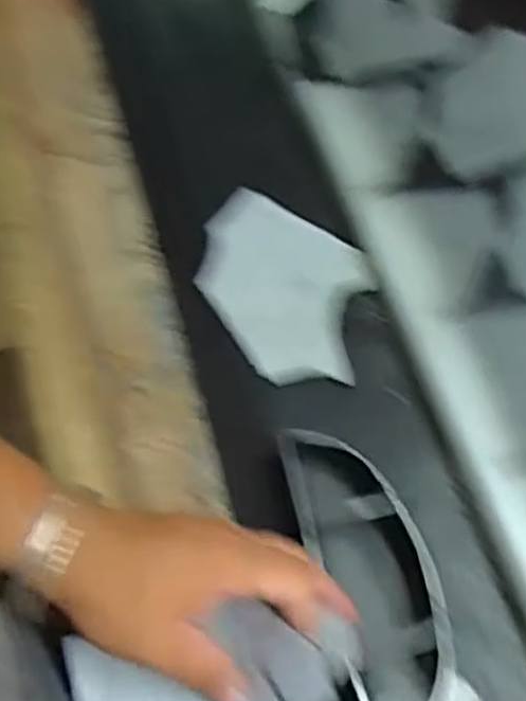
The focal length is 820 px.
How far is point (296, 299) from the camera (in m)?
0.558
